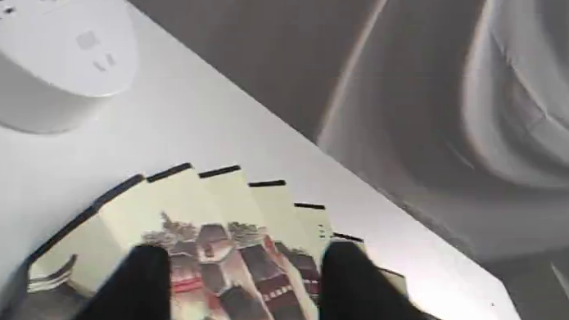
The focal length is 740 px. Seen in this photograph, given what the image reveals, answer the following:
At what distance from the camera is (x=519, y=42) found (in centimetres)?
180.6

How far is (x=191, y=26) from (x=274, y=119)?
800mm

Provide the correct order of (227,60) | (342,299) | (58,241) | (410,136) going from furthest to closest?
(410,136), (227,60), (58,241), (342,299)

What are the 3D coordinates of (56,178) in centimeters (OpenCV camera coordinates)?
(-10.6, 0.9, 33.9)

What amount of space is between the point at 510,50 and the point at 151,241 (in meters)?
1.604

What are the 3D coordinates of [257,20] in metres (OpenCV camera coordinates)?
(-0.053, -0.272, 1.429)

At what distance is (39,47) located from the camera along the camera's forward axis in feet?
1.058

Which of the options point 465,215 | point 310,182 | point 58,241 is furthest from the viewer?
point 465,215

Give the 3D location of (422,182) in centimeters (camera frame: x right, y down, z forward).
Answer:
(38.8, 6.3, 211.3)

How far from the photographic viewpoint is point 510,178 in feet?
7.455

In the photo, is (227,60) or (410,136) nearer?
(227,60)

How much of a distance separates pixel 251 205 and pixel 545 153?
191.5cm

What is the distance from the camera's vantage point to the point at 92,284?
308 millimetres

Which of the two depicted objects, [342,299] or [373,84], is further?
[373,84]

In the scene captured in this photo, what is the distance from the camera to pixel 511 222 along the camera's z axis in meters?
2.462

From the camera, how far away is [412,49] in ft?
5.465

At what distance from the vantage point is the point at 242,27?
1.427 metres

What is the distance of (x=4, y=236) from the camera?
0.292 m

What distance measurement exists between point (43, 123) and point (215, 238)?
13.2 centimetres

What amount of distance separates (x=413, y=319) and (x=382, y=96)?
5.519 ft

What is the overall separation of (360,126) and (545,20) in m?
0.498

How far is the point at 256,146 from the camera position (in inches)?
22.26

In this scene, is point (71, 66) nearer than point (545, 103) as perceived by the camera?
Yes
